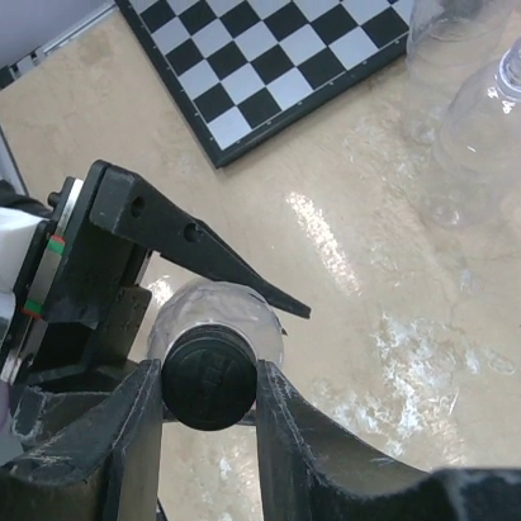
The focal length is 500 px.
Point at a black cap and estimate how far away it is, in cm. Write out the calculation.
Location: (209, 366)
Endpoints: (208, 325), (208, 430)
Apparent span = 430 − 325 = 105 px
Physical span ≈ 3.1 cm
Distance = focal length × physical span ÷ apparent span = 500 × 3.1 ÷ 105 = 14.8 cm
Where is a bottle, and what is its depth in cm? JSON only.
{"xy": [502, 117], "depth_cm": 28.9}
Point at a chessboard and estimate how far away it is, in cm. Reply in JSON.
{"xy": [246, 66], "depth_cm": 51.5}
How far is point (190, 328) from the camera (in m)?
0.163
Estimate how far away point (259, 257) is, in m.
0.492
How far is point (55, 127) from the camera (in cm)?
59.0
